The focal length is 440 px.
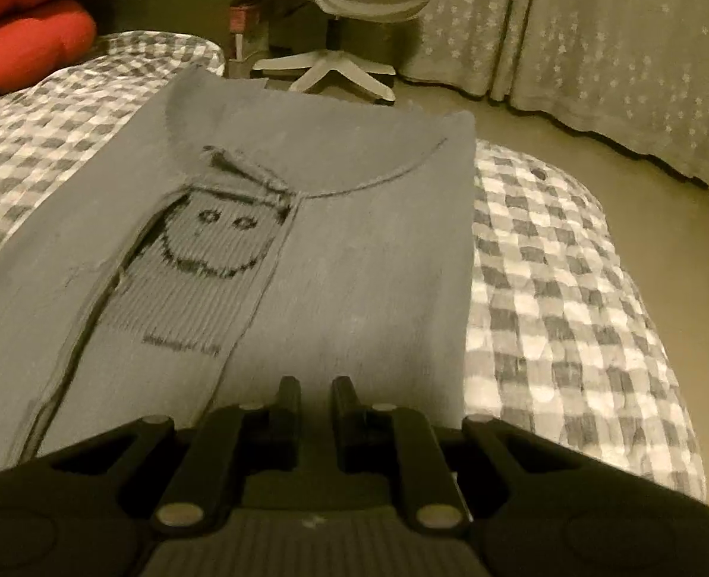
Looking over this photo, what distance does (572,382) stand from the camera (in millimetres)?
201

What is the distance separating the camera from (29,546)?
40 mm

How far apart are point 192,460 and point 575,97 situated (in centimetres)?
193.9

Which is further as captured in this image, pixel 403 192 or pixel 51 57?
pixel 51 57

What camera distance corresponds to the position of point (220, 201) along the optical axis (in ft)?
0.846

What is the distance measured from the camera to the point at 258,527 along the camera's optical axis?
0.172 feet

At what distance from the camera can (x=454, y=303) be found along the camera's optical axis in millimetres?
207

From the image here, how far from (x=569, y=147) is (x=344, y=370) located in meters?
1.745

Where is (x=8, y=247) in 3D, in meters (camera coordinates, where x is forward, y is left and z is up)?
(0.194, 0.195, 0.023)

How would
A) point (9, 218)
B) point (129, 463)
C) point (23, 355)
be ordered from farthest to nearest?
point (9, 218) → point (23, 355) → point (129, 463)

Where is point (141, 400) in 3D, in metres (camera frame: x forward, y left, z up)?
(0.160, 0.085, -0.045)

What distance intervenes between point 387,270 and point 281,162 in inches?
4.09

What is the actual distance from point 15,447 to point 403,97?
1697mm

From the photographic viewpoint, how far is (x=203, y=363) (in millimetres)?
177

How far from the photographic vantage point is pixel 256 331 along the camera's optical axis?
0.609 ft

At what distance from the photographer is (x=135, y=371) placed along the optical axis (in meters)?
0.168

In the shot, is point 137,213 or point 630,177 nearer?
point 137,213

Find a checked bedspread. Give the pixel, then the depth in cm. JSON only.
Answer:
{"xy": [556, 267], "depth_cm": 27.0}
